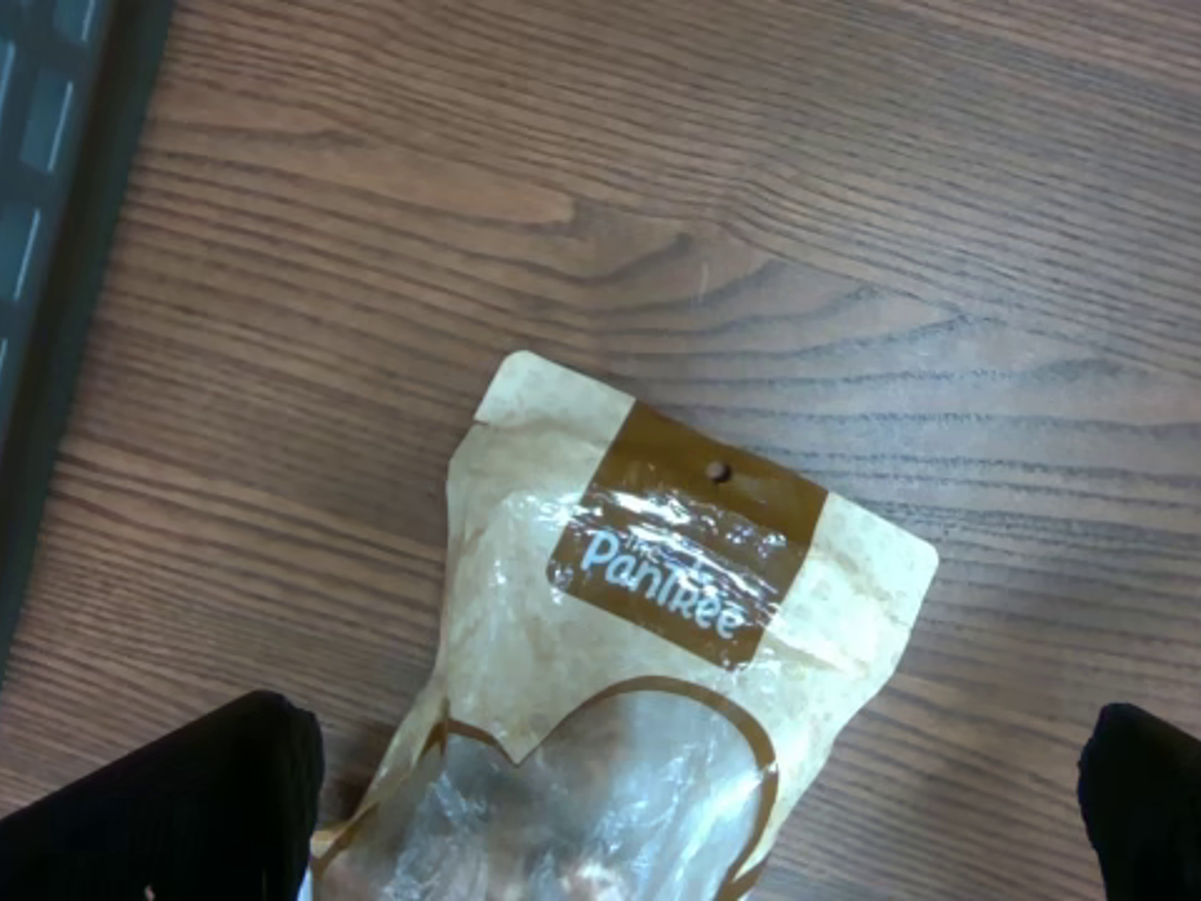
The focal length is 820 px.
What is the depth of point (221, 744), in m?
0.081
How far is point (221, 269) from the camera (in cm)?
26.7
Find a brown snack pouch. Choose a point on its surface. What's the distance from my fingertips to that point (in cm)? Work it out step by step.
Where the fingertips would meet: at (683, 740), depth ≈ 9.5 cm
Brown snack pouch: at (684, 596), depth ≈ 25.0 cm
Ahead = object depth - fingertip depth = 25.0 - 9.5 = 15.5 cm
Right of the fingertips ≈ -0.1 cm
Down from the fingertips ≈ 1.1 cm
Total distance = √(ahead² + right² + down²) = √(15.5² + (-0.1)² + 1.1²) = 15.5 cm
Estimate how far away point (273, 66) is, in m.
0.266
